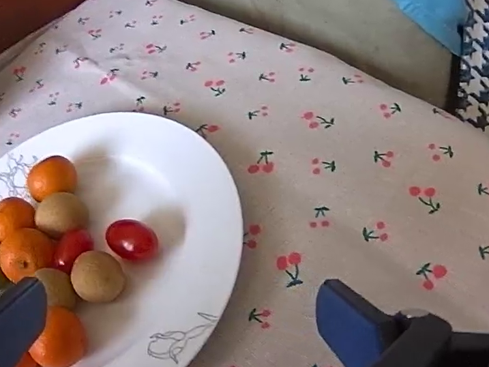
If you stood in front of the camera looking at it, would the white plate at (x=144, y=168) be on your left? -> no
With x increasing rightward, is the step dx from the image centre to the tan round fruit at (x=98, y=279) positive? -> no
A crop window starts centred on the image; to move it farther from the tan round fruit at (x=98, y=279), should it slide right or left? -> right
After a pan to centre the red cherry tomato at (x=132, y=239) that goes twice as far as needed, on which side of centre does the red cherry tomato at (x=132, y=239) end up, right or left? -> right
